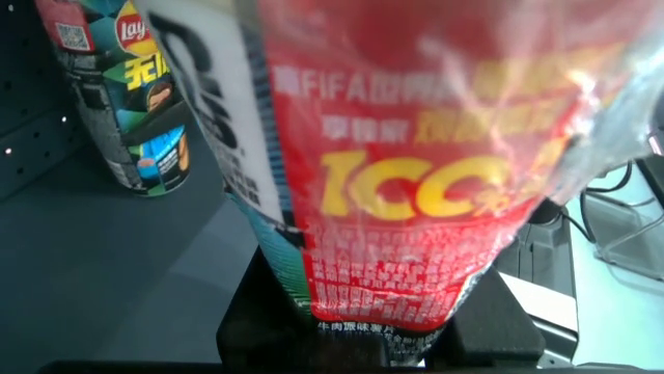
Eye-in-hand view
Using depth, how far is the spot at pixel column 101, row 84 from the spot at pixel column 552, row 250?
around 24.8 inches
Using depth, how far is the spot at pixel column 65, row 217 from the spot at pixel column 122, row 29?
around 7.0 inches
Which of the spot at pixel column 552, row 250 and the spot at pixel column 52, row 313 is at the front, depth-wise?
the spot at pixel column 52, row 313
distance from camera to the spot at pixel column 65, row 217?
around 11.5 inches
